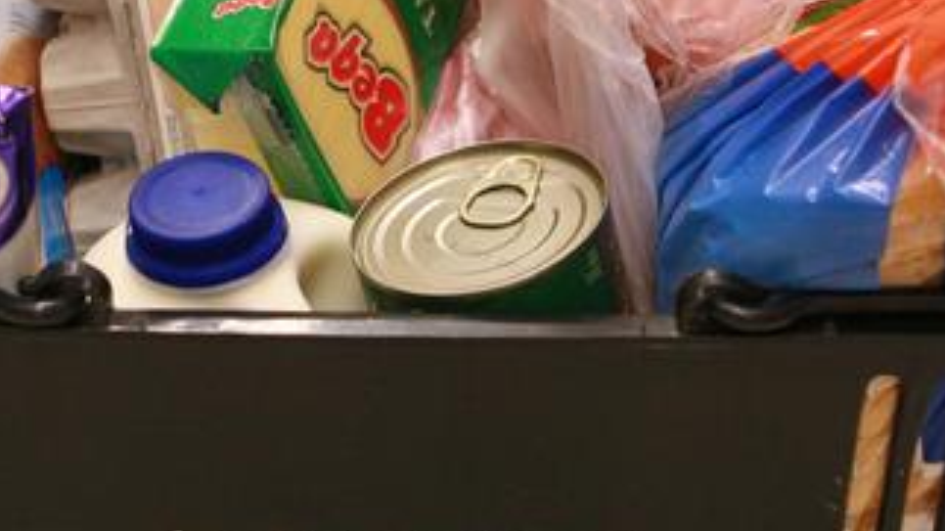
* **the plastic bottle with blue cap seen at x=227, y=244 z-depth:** 81.3 centimeters
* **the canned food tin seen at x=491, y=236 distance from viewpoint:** 82.5 centimeters
